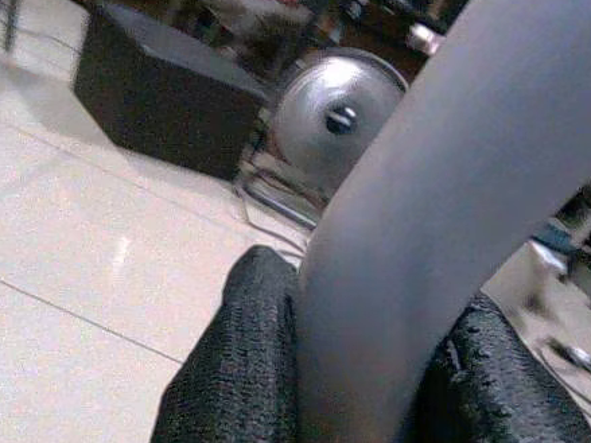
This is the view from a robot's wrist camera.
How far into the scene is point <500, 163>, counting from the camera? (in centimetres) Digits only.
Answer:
6.1
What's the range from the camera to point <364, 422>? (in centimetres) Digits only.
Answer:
7.2
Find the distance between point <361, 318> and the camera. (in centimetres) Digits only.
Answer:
6.8
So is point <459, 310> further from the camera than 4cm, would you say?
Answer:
Yes.
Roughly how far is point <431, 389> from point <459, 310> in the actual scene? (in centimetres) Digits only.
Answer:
1.0
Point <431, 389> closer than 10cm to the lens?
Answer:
Yes.
